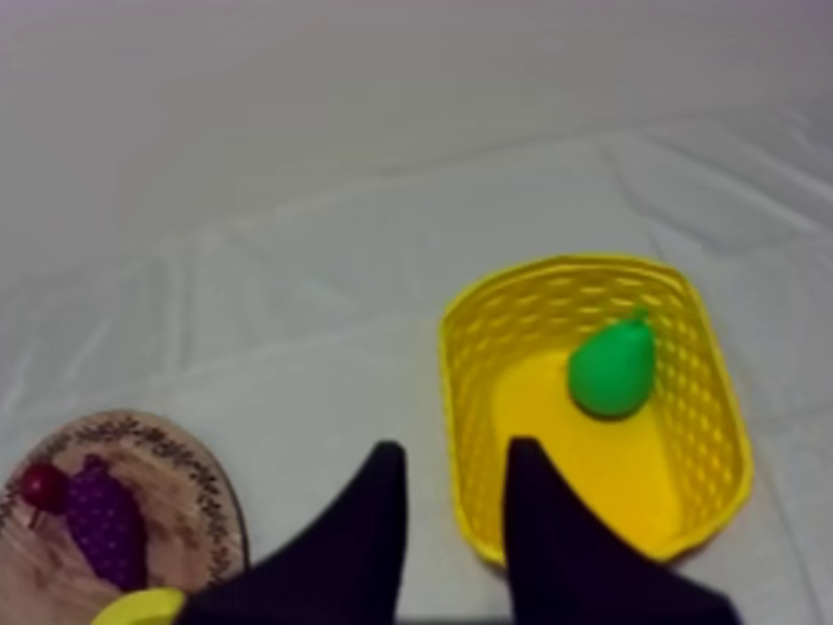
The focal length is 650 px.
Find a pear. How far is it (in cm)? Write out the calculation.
Pixel: (612, 369)
Endpoints: (567, 364), (654, 364)
Size in the image = 654 - 567 = 87 px
True size ~ 6.3 cm
Distance from the camera = focal length * true size / size in the image = 650 * 6.3 / 87 = 47.1 cm
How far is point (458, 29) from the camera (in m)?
0.560
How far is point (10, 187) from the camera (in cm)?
55.1
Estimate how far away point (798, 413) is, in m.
0.466
